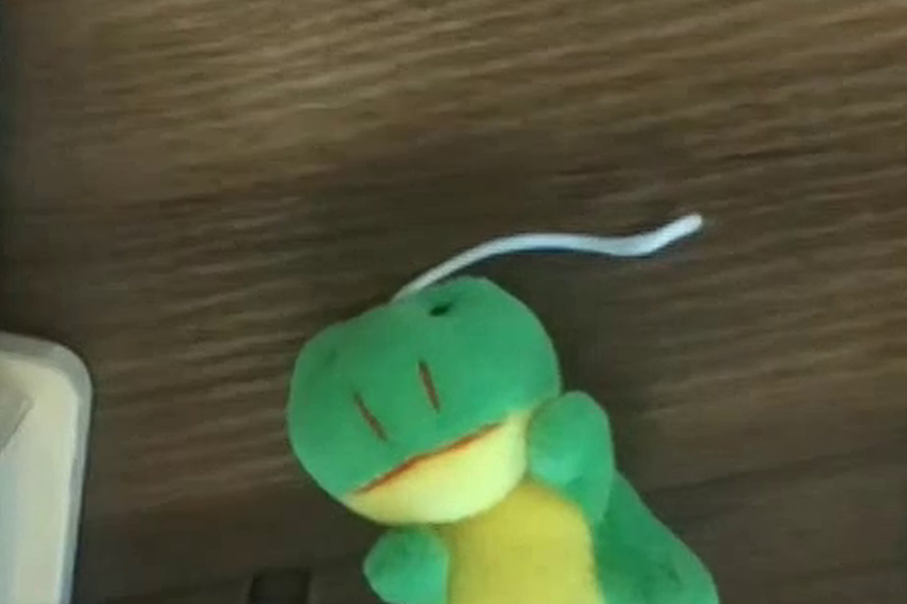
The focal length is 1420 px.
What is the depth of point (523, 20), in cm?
20.4
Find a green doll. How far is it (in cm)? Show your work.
Position in the image: (525, 556)
Edge pixels: (366, 559), (611, 437)
Size in pixels = sqrt((611 - 366)**2 + (559 - 437)**2) = 274 px
Physical size ~ 4.0 cm
Depth = focal length * physical size / size in pixels = 1420 * 4.0 / 274 = 20.7 cm
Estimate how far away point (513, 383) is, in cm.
19.3
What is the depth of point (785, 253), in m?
0.219
